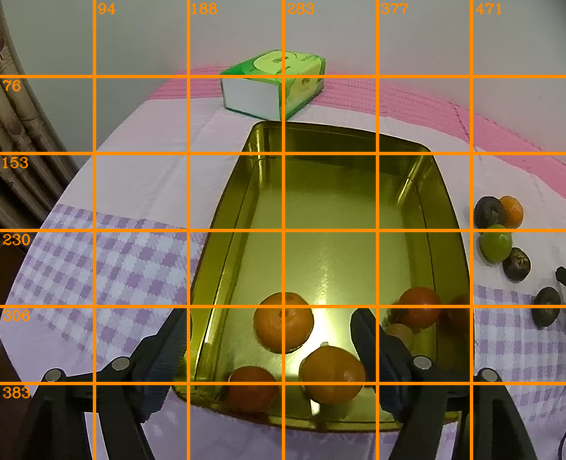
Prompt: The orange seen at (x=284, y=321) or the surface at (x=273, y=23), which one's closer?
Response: the orange seen at (x=284, y=321)

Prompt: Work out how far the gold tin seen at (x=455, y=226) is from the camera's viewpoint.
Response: approximately 0.164 m

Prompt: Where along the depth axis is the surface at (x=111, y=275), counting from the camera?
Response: approximately 0.192 m

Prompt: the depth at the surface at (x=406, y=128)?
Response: approximately 0.321 m

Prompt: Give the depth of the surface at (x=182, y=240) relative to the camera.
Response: approximately 0.212 m

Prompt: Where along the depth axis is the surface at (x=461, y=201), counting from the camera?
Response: approximately 0.245 m

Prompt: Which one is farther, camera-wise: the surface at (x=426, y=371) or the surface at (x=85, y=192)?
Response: the surface at (x=85, y=192)

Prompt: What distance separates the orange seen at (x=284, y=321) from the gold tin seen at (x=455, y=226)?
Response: approximately 0.143 m

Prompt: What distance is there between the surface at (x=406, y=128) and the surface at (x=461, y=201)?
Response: approximately 0.138 m

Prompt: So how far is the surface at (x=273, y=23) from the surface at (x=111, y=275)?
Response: approximately 0.474 m

